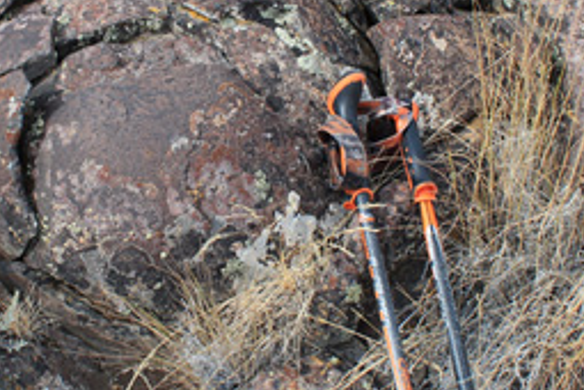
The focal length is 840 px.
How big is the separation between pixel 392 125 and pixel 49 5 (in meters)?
1.24

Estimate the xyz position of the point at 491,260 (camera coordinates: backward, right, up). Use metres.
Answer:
(-2.80, 0.63, -0.20)

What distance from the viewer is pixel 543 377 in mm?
2613

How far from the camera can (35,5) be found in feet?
9.26

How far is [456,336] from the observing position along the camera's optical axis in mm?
2386

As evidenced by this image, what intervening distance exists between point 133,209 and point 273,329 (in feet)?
1.72

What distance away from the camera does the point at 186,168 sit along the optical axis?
246cm

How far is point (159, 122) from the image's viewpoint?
2.49 meters

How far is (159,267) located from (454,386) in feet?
3.04

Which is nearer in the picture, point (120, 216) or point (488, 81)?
point (120, 216)

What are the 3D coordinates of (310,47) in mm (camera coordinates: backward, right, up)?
(-2775, 58, 492)

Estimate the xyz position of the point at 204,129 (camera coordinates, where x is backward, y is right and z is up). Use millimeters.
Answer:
(-2502, -264, 197)

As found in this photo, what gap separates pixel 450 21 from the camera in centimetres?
303

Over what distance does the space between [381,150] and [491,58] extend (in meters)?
0.57

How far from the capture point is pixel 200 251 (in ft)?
7.97

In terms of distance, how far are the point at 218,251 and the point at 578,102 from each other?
1392 millimetres

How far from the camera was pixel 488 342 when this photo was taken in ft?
8.78

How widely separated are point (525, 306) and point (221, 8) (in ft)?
4.41

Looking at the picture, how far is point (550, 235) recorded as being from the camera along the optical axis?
2779mm
